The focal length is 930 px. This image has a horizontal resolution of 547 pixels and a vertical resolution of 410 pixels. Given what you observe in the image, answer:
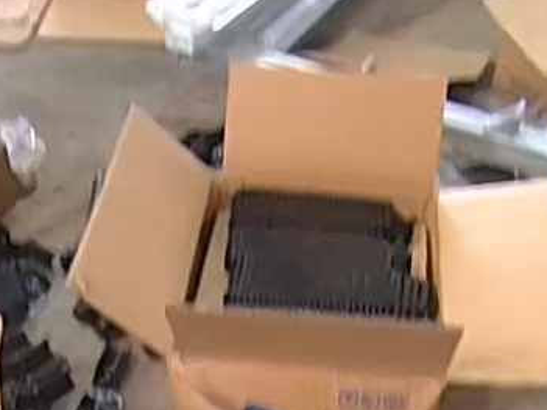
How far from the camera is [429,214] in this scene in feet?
3.79

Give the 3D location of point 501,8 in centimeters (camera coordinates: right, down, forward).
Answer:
(35.8, -31.0, 150.5)

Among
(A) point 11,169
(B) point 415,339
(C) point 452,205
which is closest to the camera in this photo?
(B) point 415,339

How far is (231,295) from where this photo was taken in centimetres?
103.2

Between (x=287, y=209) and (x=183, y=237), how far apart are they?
6.43 inches

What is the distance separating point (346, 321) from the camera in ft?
2.90

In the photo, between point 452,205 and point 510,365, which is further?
point 452,205

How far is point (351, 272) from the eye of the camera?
1.06 m

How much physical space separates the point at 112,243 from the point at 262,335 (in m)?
0.18

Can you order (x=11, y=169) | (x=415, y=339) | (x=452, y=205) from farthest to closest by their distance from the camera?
(x=11, y=169), (x=452, y=205), (x=415, y=339)

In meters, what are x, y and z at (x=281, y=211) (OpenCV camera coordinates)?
(0.009, 0.008, 1.149)

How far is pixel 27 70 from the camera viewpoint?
1.56 meters

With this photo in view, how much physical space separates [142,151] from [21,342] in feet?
0.88

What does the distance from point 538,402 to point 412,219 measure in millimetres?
257

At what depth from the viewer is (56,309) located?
1.13 metres

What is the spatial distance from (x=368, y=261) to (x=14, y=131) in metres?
0.57

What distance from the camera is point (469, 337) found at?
0.96 metres

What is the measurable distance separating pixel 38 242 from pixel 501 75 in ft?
2.65

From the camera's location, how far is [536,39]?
1.43 meters

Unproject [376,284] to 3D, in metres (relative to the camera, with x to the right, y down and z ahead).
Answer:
(0.113, 0.088, 1.035)

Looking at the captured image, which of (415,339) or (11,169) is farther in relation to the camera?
(11,169)

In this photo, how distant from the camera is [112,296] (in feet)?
2.99

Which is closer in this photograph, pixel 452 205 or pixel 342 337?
pixel 342 337
